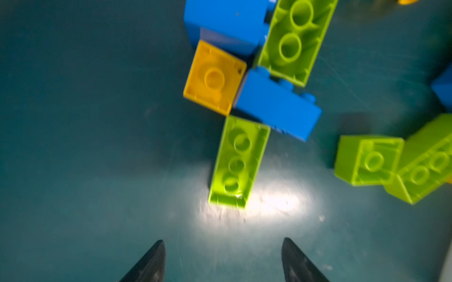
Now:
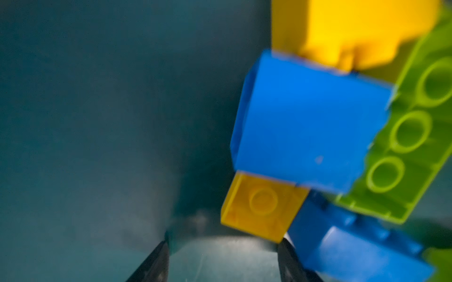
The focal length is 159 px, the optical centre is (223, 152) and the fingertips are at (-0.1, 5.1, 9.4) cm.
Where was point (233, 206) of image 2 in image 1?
[191, 81]
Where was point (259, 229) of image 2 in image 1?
[212, 103]
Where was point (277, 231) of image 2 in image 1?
[225, 105]
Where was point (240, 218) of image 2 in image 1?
[197, 92]
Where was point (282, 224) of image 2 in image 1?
[229, 99]
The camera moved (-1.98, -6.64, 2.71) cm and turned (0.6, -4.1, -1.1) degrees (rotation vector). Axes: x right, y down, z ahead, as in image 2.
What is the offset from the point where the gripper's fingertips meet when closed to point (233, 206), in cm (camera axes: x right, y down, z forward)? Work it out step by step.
In image 1: (191, 81)
Lens distortion: small
Corrected for the turn = (191, 81) rotated by (-0.6, 4.1, 1.1) degrees = (204, 83)
Shift in y = 83 − 206 = -123 px
Pixels from centre = 83 − 152 = -69 px
Depth = (focal length × move down − pixels from centre × move ahead) ÷ shift = (159 × (-6.64) − (-69) × 2.71) ÷ (-123) = (-1055.76 − (-186.99)) ÷ (-123) = -868.77 ÷ (-123) = 7.1 cm
Right of the camera ≈ 0.5 cm
Down from the camera ≈ 2.2 cm
Offset = (right, down, depth) − fingertips = (0.5, 2.2, 7.1) − (-0.1, 5.1, 9.4) = (0.6, -2.9, -2.3) cm
Between the fingers? no
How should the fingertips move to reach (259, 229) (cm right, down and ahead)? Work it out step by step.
In image 1: (212, 103)
Lens distortion: small
Corrected for the turn = (212, 103) rotated by (-0.6, 4.1, 1.1) degrees = (224, 105)
Shift in y = 105 − 229 = -124 px
Pixels from centre = 105 − 152 = -47 px
Depth = (focal length × move down − pixels from centre × move ahead) ÷ shift = (159 × (-6.64) − (-47) × 2.71) ÷ (-124) = (-1055.76 − (-127.37)) ÷ (-124) = -928.39 ÷ (-124) = 7.5 cm
Right of the camera ≈ 1.7 cm
Down from the camera ≈ 3.4 cm
Offset = (right, down, depth) − fingertips = (1.7, 3.4, 7.5) − (-0.1, 5.1, 9.4) = (1.8, -1.7, -1.9) cm
Between the fingers? no
